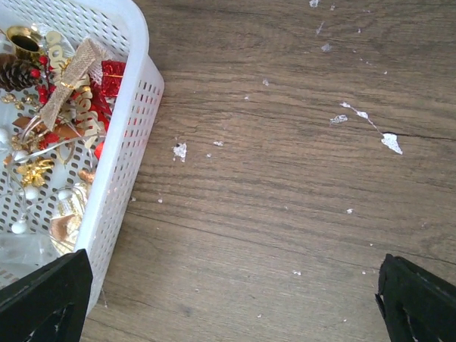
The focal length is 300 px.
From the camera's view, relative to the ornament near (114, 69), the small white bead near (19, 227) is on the left.
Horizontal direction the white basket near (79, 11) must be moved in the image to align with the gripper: right.
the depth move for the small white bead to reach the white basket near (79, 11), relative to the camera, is closer
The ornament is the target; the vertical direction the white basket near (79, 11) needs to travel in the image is down.
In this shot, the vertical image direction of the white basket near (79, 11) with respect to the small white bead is up.
